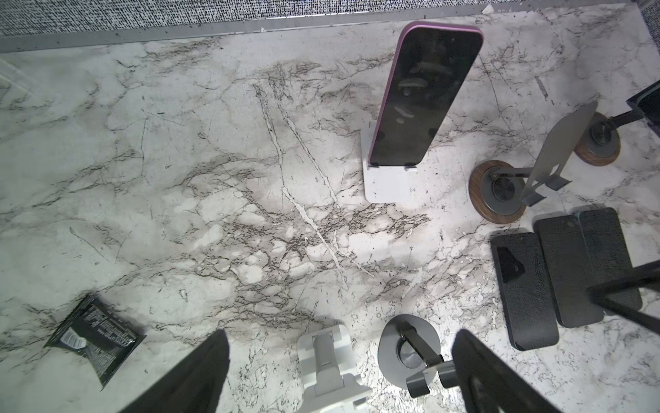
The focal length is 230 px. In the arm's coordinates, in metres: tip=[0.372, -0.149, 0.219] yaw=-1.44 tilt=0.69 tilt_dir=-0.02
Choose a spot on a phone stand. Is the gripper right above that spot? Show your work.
Phone stand: at (386, 179)
Where the gripper would land: (317, 290)
Offset right in the picture ≈ 0.095 m
Offset up in the picture ≈ 0.141 m
Picture right, in the arm's axes = (cos(yaw), sin(yaw)) = (cos(-1.44), sin(-1.44)) = (0.130, -0.991)
Picture up, in the arm's axes = (-sin(yaw), cos(yaw)) = (0.991, 0.130)
Move = offset right × picture right + offset up × picture up = 0.095 × (0.130, -0.991) + 0.141 × (0.991, 0.130) = (0.152, -0.076) m
Goal = tip + move = (0.372, -0.149) + (0.152, -0.076) = (0.524, -0.225) m
Length of the move = √(0.152² + (-0.076)²) = 0.170 m
Lined up (within 0.02 m)? 0.170 ≥ 0.02, so no
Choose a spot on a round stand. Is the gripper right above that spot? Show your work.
Round stand: at (498, 204)
Where the gripper would land: (317, 290)
Offset right in the picture ≈ 0.265 m
Offset up in the picture ≈ 0.111 m
Picture right, in the arm's axes = (cos(yaw), sin(yaw)) = (cos(-1.44), sin(-1.44)) = (0.130, -0.991)
Picture up, in the arm's axes = (-sin(yaw), cos(yaw)) = (0.991, 0.130)
Move = offset right × picture right + offset up × picture up = 0.265 × (0.130, -0.991) + 0.111 × (0.991, 0.130) = (0.144, -0.248) m
Goal = tip + move = (0.372, -0.149) + (0.144, -0.248) = (0.516, -0.397) m
Length of the move = √(0.144² + (-0.248)²) = 0.287 m
Lined up (within 0.02 m)? 0.287 ≥ 0.02, so no
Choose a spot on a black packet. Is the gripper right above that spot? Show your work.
Black packet: at (92, 333)
Where the gripper would land: (317, 290)
Offset right in the picture ≈ -0.240 m
Offset up in the picture ≈ -0.035 m
Picture right, in the arm's axes = (cos(yaw), sin(yaw)) = (cos(-1.44), sin(-1.44)) = (0.130, -0.991)
Picture up, in the arm's axes = (-sin(yaw), cos(yaw)) = (0.991, 0.130)
Move = offset right × picture right + offset up × picture up = -0.240 × (0.130, -0.991) + (-0.035) × (0.991, 0.130) = (-0.066, 0.233) m
Goal = tip + move = (0.372, -0.149) + (-0.066, 0.233) = (0.306, 0.084) m
Length of the move = √((-0.066)² + 0.233²) = 0.242 m
Lined up (within 0.02 m)? 0.242 ≥ 0.02, so no
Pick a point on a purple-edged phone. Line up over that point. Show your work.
Purple-edged phone: at (436, 52)
Where the gripper would land: (317, 290)
Offset right in the picture ≈ 0.089 m
Offset up in the picture ≈ 0.191 m
Picture right, in the arm's axes = (cos(yaw), sin(yaw)) = (cos(-1.44), sin(-1.44)) = (0.130, -0.991)
Picture up, in the arm's axes = (-sin(yaw), cos(yaw)) = (0.991, 0.130)
Move = offset right × picture right + offset up × picture up = 0.089 × (0.130, -0.991) + 0.191 × (0.991, 0.130) = (0.201, -0.063) m
Goal = tip + move = (0.372, -0.149) + (0.201, -0.063) = (0.573, -0.212) m
Length of the move = √(0.201² + (-0.063)²) = 0.211 m
Lined up before moving (within 0.02 m)? 0.211 ≥ 0.02, so no
